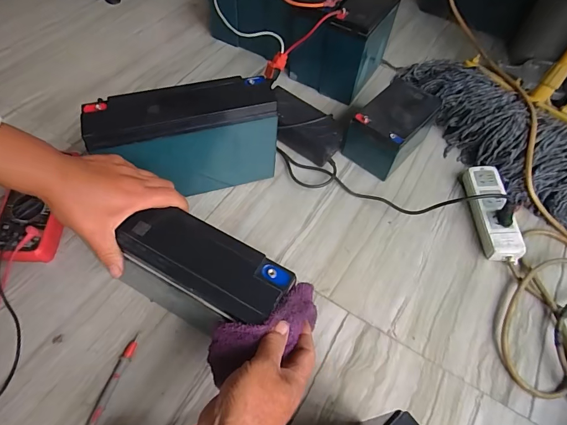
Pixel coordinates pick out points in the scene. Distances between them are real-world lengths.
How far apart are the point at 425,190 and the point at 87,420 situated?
1.998 ft

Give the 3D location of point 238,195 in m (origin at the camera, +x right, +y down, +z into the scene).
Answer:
(-0.079, -0.030, 0.642)

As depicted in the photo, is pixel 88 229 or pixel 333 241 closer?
pixel 88 229

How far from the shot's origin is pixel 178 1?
1.001 meters

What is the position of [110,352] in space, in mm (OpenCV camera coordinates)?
(-229, 185, 484)

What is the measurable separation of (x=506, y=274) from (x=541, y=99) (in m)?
0.379

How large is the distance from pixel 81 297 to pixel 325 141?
1.507ft

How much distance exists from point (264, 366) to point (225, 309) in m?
0.082

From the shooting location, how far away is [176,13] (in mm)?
969

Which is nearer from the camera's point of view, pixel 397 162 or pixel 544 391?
pixel 544 391

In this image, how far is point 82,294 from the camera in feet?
1.746

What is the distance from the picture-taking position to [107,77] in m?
0.804

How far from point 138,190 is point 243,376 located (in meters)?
0.221

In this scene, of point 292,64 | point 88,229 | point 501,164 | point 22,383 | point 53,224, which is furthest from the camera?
point 292,64

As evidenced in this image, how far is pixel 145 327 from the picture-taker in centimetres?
50.4

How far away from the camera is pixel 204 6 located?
986 millimetres

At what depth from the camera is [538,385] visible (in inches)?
19.37

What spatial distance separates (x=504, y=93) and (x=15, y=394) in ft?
3.030

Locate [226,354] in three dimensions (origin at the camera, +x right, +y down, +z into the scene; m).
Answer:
(-0.056, 0.139, 0.358)

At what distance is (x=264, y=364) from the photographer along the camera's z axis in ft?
0.988

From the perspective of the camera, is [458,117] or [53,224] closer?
[53,224]

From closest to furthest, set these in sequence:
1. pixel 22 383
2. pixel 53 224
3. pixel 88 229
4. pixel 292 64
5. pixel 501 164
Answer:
pixel 88 229, pixel 22 383, pixel 53 224, pixel 501 164, pixel 292 64

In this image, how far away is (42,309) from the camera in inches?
20.33
